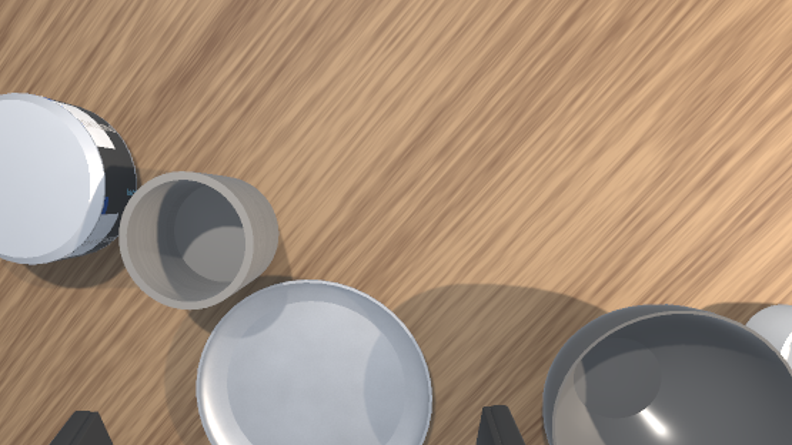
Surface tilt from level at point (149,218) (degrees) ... 89 deg
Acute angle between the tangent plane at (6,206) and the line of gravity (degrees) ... 90 deg
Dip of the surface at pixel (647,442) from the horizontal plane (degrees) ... 44 deg
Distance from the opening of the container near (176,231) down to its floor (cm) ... 4.2 centimeters
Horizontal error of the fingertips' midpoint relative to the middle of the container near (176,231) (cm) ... 8.0 centimeters
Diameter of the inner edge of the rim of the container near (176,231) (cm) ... 5.6 centimeters
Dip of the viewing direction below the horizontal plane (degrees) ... 86 deg
